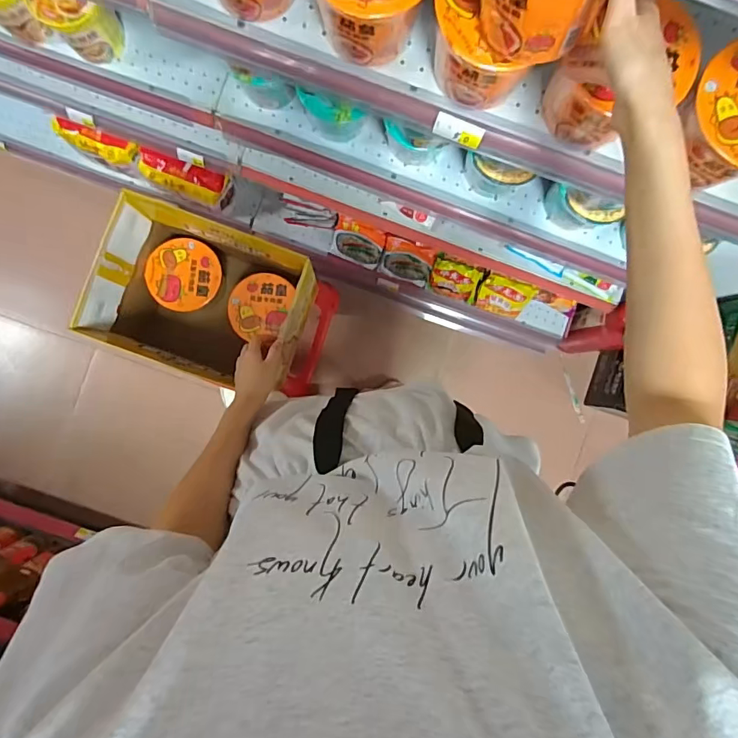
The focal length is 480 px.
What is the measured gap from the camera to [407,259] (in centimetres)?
121.1

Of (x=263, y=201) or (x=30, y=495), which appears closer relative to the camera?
(x=263, y=201)

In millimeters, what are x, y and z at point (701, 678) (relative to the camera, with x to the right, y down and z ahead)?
(137, 128, 197)

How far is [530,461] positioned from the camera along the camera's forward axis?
569mm

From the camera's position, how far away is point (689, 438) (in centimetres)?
33.0

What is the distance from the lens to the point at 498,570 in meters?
0.27

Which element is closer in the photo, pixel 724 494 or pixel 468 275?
pixel 724 494

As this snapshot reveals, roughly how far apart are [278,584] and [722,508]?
0.27 metres

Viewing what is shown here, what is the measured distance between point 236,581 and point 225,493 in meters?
0.24

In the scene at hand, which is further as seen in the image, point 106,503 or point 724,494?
point 106,503

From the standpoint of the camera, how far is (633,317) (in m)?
0.40

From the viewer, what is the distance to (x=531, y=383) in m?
1.49

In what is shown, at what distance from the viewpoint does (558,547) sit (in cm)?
29.9

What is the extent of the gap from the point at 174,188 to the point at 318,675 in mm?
1180

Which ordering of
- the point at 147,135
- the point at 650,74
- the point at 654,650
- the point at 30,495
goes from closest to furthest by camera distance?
the point at 654,650 → the point at 650,74 → the point at 147,135 → the point at 30,495

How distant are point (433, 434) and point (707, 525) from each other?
0.26m

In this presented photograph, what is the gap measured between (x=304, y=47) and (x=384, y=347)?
92.6 centimetres

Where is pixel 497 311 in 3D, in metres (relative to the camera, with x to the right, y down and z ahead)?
(0.340, -0.151, 1.258)

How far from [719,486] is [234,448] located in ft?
1.54

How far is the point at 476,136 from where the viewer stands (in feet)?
1.94

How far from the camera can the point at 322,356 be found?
54.83 inches

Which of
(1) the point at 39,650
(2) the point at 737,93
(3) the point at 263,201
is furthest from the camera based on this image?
(3) the point at 263,201

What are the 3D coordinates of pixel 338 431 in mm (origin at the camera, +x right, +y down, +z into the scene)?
(-32, 66, 503)
